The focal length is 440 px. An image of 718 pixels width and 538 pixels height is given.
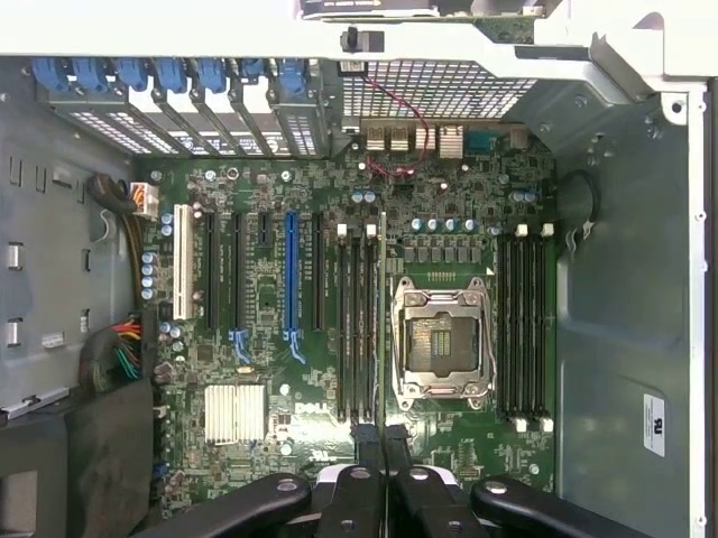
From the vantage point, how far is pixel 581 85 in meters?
0.222

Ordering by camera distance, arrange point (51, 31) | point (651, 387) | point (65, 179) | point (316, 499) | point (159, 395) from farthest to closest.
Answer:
point (159, 395) > point (65, 179) > point (651, 387) > point (51, 31) > point (316, 499)

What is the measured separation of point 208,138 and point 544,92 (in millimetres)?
213

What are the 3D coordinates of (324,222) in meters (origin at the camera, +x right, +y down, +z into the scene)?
(-0.026, -0.040, 0.343)

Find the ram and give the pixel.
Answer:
[384, 326]

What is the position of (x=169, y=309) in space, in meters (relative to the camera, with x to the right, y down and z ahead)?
(-0.143, 0.027, 0.335)

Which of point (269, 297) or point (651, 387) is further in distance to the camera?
point (269, 297)

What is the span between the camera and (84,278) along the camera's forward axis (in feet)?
0.914

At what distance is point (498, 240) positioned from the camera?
346 millimetres

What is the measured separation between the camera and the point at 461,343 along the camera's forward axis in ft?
1.123

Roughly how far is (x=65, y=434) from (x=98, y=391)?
0.046m

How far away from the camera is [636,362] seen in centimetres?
25.0

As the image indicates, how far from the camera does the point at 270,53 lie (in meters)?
0.193

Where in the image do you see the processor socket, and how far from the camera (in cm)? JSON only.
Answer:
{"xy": [440, 342], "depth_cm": 34.2}

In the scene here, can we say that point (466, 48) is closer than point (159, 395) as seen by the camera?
Yes

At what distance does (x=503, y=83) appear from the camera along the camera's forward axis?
0.835ft

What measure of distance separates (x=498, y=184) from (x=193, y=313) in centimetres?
25.8

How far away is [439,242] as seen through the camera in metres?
0.345

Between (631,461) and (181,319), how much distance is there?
1.033 feet
